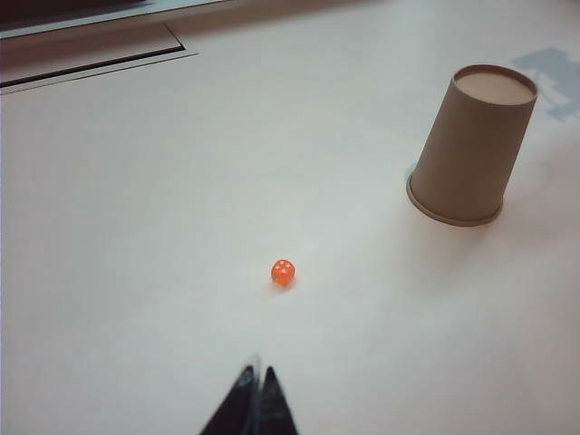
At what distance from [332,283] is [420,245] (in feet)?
0.23

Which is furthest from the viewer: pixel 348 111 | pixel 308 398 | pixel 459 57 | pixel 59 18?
pixel 59 18

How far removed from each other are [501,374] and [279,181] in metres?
0.20

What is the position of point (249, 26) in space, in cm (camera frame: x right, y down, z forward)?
(-6.4, -25.6, 55.1)

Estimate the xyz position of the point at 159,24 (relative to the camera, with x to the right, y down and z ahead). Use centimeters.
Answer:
(-18.4, -26.0, 55.1)

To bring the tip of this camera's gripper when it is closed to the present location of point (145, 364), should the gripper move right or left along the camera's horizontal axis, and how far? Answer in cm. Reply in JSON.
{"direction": "left", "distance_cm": 7.4}

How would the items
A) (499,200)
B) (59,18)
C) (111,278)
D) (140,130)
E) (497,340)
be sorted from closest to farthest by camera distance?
(497,340), (111,278), (499,200), (140,130), (59,18)

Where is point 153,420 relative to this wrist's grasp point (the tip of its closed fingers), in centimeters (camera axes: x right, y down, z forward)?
(-6.2, 6.2, 11.0)

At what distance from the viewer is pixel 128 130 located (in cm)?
38.1

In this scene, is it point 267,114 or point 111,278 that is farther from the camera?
point 267,114

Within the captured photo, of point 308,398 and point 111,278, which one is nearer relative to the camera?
point 308,398

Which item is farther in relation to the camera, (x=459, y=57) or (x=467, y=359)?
(x=459, y=57)

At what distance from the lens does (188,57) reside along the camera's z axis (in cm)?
48.6

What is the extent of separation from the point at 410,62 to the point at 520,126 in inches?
10.36

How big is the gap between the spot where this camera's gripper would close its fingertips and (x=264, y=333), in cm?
14.7

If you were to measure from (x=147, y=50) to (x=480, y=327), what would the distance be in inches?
18.42

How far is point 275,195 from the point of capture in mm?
322

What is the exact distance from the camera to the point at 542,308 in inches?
9.92

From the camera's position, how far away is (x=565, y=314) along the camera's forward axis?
0.25 metres

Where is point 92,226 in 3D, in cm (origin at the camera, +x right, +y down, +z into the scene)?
(-14.7, 0.5, 29.6)

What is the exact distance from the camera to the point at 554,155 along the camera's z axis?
0.36 metres

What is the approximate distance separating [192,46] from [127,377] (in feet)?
1.35

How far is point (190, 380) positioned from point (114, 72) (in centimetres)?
37.1

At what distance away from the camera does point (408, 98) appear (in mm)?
428

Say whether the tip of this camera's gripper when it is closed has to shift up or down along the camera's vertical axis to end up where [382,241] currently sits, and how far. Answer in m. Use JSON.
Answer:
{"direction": "up", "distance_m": 0.022}

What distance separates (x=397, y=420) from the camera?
20.6 cm

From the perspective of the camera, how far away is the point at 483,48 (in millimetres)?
512
